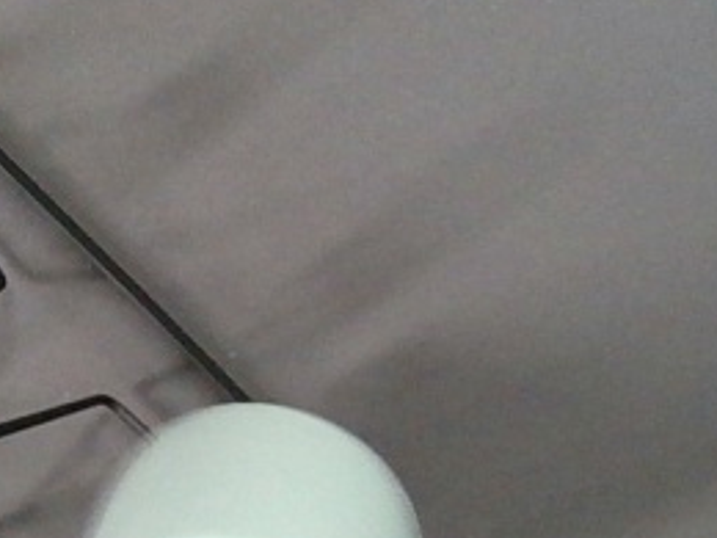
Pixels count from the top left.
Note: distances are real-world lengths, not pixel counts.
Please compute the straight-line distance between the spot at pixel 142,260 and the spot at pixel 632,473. 15.8 cm
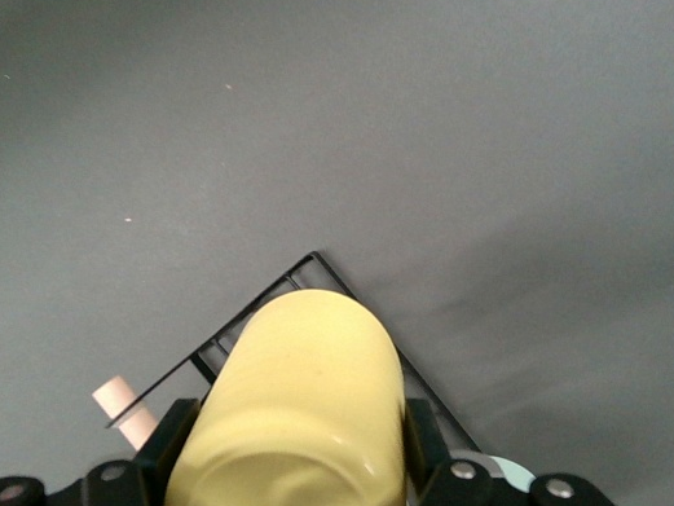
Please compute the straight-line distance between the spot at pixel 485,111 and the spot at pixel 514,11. 6.5 cm
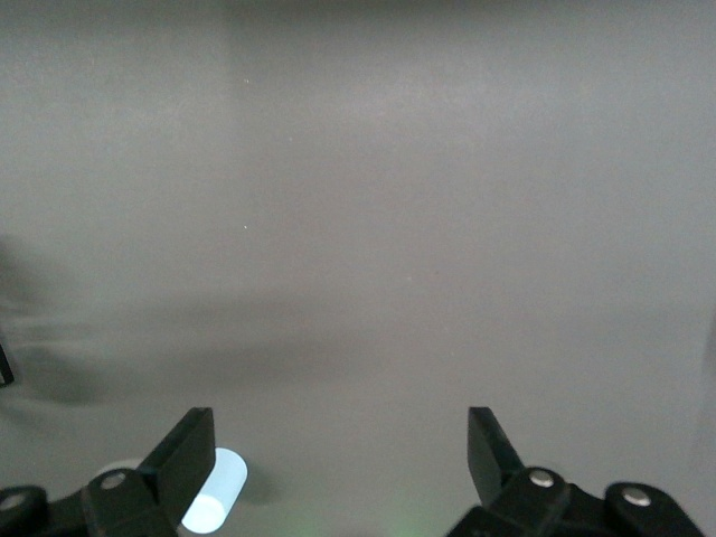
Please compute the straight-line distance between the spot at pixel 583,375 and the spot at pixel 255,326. 45.8 cm
